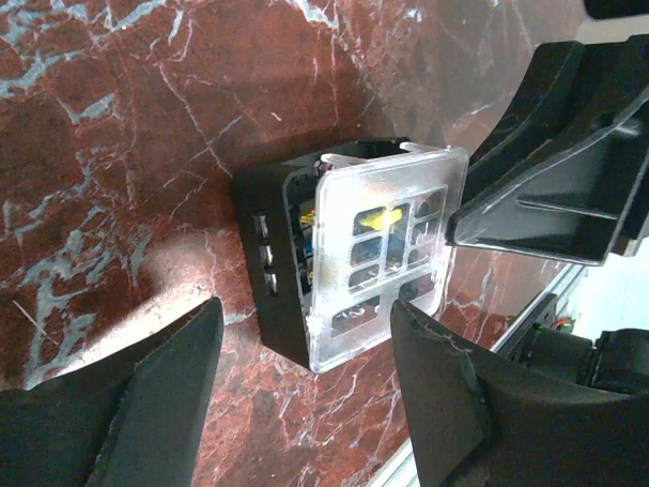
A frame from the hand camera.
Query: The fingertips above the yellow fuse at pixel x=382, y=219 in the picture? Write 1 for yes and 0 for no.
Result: 0
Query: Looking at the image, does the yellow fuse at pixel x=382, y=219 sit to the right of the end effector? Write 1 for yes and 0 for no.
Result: 1
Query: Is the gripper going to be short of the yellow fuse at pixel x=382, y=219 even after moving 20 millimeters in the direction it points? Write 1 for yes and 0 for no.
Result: 1
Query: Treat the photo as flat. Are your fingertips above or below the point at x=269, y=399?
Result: above
